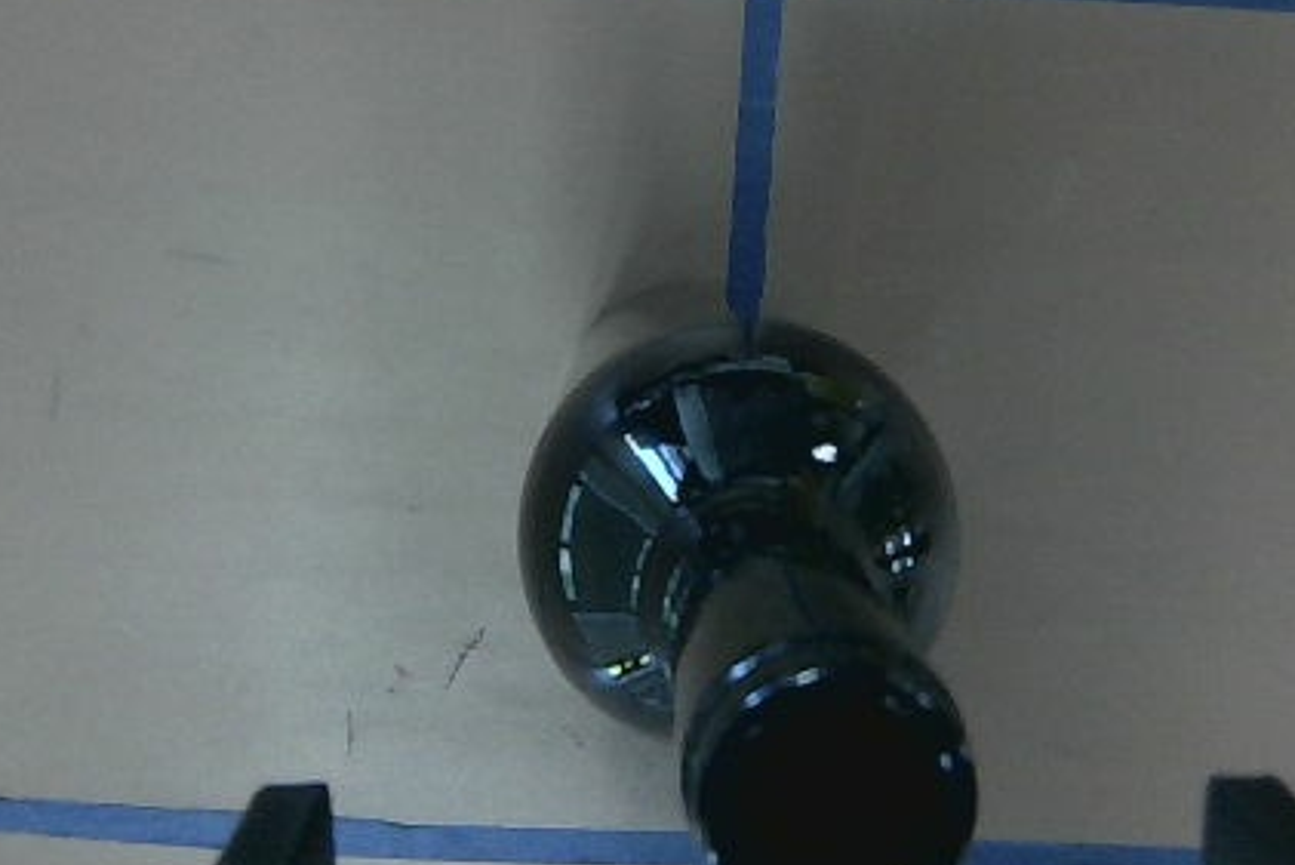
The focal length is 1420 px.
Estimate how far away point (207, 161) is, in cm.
37.5
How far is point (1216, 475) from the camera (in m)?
0.387
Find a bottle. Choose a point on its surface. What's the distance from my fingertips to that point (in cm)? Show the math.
Where the fingertips would meet: at (758, 813), depth ≈ 16.0 cm
Bottle: at (712, 629), depth ≈ 15.5 cm
Forward = object depth − fingertip depth = 15.5 − 16.0 = -0.5 cm
Right of the fingertips ≈ -0.5 cm
Down from the fingertips ≈ -2.2 cm
Total distance = √(forward² + right² + down²) = √((-0.5)² + (-0.5)² + (-2.2)²) = 2.3 cm
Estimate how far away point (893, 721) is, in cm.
13.4
